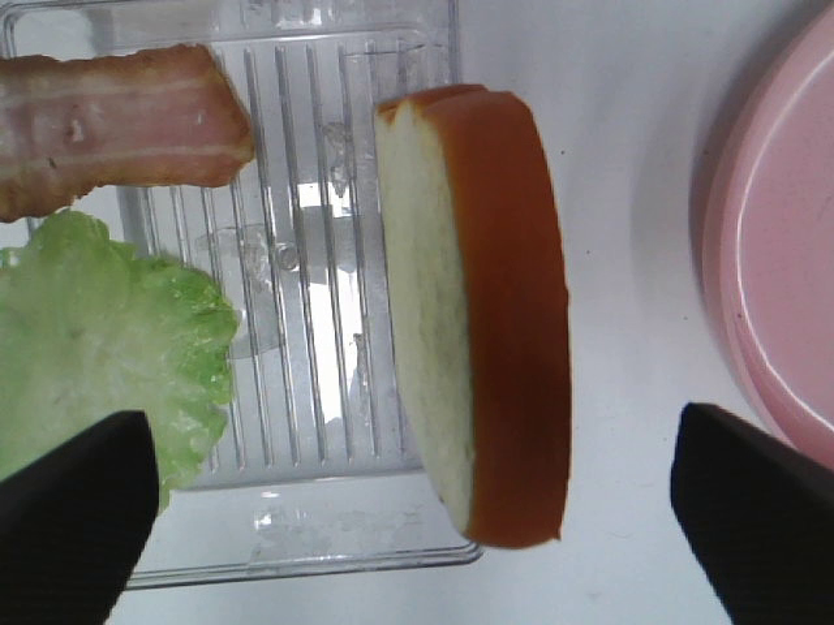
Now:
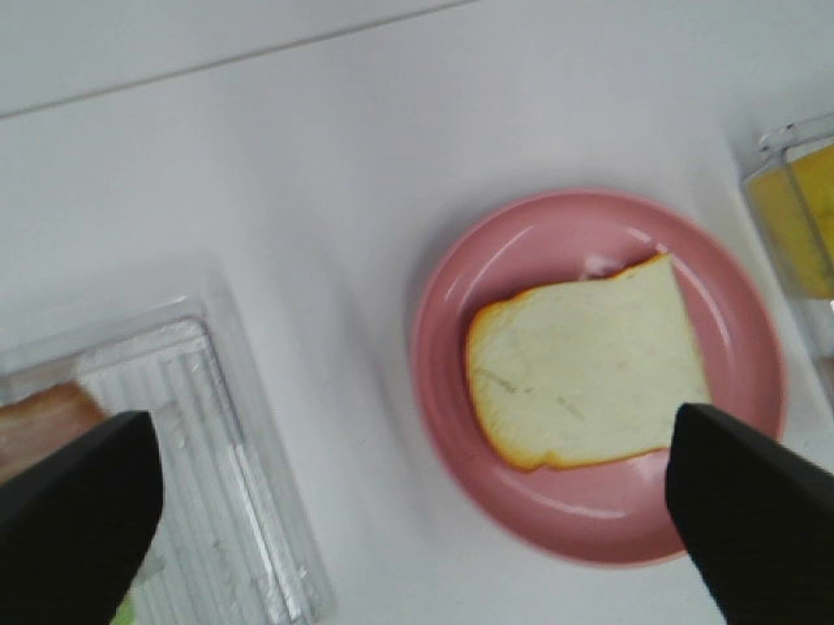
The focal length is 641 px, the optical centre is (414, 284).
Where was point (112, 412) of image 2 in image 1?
[256, 113]
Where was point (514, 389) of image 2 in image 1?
out of view
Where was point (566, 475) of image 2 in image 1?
out of view
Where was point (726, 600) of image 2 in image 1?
on the gripper
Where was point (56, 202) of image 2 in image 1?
out of view
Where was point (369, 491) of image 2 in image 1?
[581, 326]
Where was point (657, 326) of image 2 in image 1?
out of view
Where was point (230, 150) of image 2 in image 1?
out of view
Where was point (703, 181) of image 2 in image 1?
out of view
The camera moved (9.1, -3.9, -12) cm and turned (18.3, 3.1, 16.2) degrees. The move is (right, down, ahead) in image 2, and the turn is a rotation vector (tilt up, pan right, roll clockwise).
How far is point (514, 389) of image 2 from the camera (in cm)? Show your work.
Same point in image 1: out of view, so can't triangulate
Depth ≈ 34.8 cm
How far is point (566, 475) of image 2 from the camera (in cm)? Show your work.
Same point in image 1: out of view, so can't triangulate
Depth ≈ 36.3 cm
